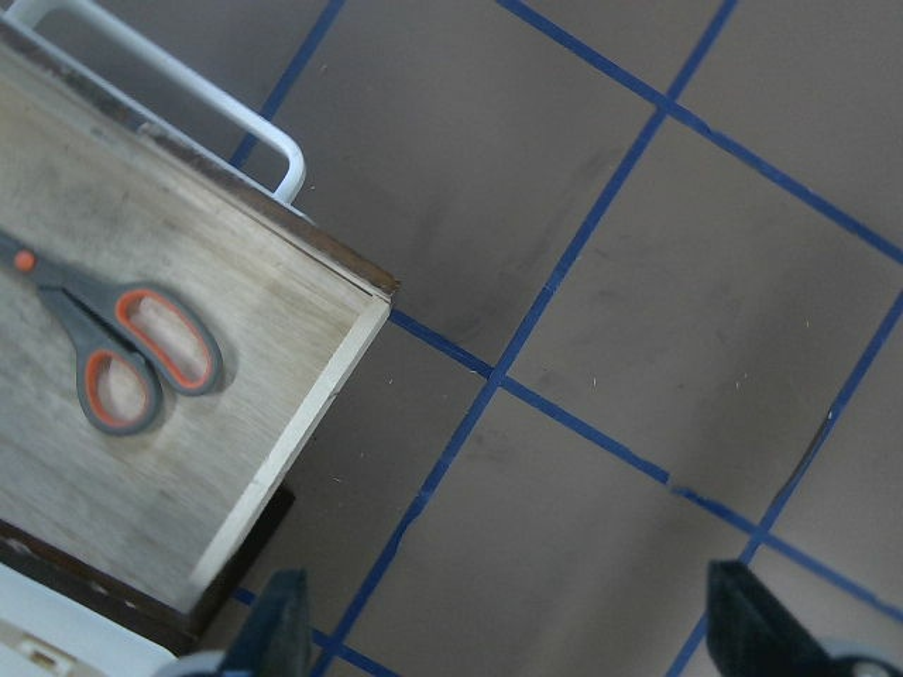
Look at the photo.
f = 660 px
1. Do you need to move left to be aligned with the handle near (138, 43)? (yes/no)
yes
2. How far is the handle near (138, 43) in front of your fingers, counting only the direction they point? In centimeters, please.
Close to 18.8 centimeters.
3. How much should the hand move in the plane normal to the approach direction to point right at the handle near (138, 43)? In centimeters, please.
Move 17.3 centimeters to the left and 19.0 centimeters up.
